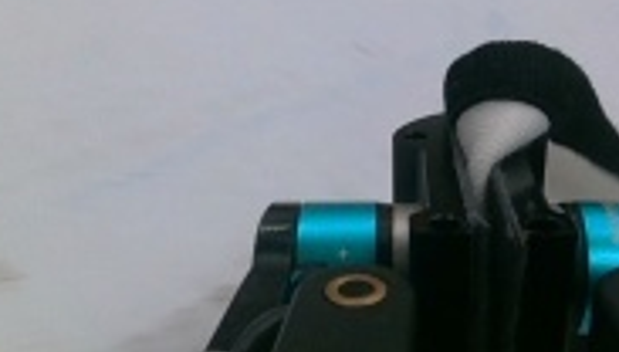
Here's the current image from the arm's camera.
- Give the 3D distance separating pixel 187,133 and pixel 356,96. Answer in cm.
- The distance is about 5.4 centimetres.
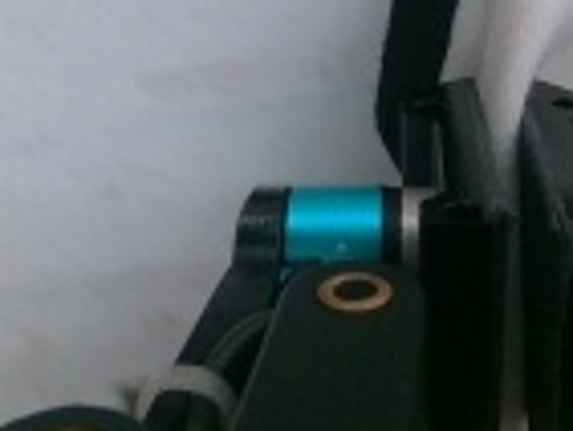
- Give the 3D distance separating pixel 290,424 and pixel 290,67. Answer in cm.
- The distance is about 9.0 centimetres.
